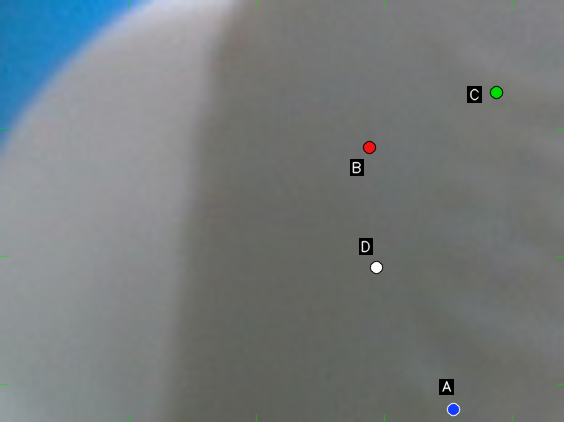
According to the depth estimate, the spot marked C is 59 mm from the camera.
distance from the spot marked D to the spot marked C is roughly 15 mm
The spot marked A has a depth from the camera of 60 mm.
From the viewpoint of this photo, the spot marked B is 58 mm away.
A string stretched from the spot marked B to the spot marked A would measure 20 mm.
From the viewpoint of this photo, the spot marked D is 59 mm away.
